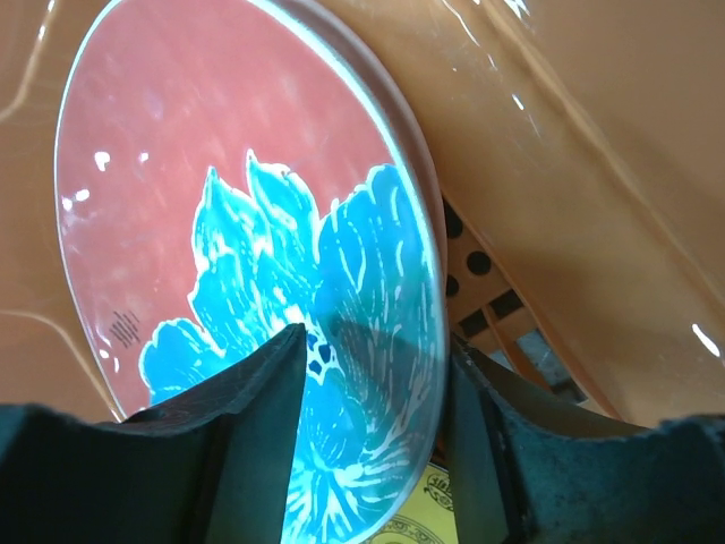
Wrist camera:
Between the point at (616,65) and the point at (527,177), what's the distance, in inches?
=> Approximately 1.6 in
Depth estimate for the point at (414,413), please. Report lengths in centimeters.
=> Approximately 13.0 cm
